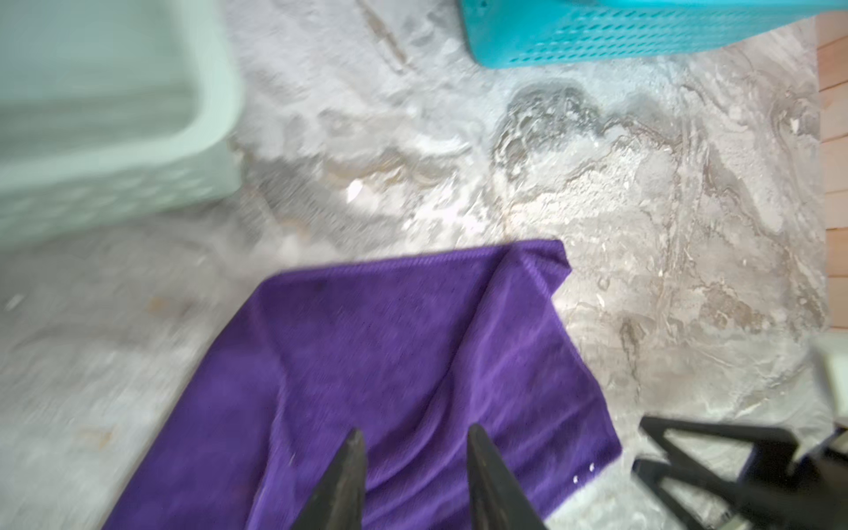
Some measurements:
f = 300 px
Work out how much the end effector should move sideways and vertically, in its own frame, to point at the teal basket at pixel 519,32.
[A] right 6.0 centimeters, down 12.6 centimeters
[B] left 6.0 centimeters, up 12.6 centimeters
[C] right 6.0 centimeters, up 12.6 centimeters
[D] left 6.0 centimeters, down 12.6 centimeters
[C] right 6.0 centimeters, up 12.6 centimeters
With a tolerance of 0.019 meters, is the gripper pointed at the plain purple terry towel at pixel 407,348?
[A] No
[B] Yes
[A] No
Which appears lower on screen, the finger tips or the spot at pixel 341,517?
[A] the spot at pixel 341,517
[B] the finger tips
[A] the spot at pixel 341,517
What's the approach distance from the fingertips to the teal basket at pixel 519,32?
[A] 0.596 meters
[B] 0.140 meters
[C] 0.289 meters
[B] 0.140 meters
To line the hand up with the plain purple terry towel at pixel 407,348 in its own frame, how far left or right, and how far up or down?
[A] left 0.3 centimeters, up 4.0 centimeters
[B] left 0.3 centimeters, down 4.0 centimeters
[B] left 0.3 centimeters, down 4.0 centimeters
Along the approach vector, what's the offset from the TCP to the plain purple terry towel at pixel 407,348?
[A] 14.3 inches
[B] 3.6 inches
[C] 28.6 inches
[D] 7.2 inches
[B] 3.6 inches
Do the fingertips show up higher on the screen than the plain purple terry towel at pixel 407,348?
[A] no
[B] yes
[A] no
